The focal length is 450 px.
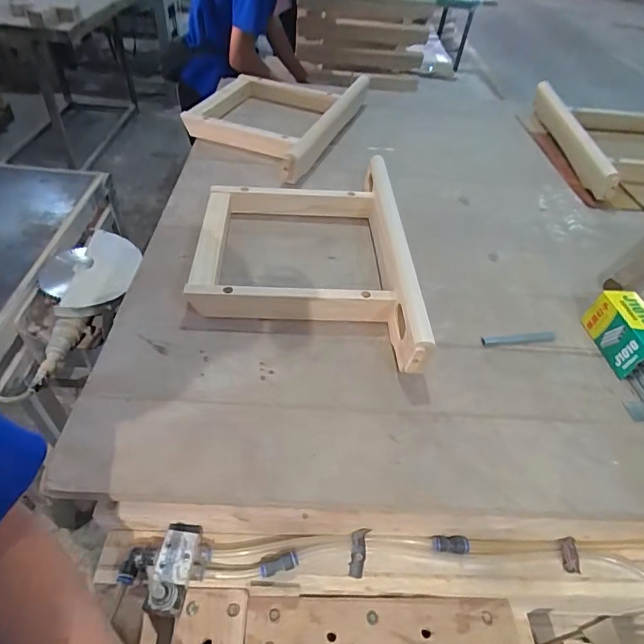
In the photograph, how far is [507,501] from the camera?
489 millimetres

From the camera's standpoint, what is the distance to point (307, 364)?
0.600 meters

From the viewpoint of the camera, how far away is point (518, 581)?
503mm

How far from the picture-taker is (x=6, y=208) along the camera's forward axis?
50.52 inches

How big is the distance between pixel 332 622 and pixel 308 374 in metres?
0.273

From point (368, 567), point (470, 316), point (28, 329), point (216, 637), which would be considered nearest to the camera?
point (216, 637)

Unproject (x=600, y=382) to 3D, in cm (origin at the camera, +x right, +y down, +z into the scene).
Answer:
(37.7, 8.2, 61.5)

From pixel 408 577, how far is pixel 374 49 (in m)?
1.725

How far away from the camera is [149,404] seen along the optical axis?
21.12 inches

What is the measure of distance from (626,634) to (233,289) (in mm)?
641

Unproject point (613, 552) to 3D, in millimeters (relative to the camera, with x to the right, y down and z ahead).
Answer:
(335, 265, 522)

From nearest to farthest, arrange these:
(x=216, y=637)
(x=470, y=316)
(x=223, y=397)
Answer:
1. (x=216, y=637)
2. (x=223, y=397)
3. (x=470, y=316)

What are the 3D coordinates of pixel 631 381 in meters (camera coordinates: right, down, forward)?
(0.418, 0.079, 0.612)

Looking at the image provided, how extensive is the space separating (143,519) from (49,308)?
80.0 centimetres

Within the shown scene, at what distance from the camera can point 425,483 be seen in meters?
0.493

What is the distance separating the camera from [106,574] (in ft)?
1.570

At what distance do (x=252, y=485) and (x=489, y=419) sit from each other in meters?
0.299

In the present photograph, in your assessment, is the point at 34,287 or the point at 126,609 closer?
the point at 126,609

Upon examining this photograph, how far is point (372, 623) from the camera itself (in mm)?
477

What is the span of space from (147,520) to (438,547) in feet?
1.059

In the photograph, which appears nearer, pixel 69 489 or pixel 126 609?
pixel 69 489

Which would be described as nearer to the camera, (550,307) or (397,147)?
(550,307)

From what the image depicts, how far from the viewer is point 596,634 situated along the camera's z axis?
1.775ft
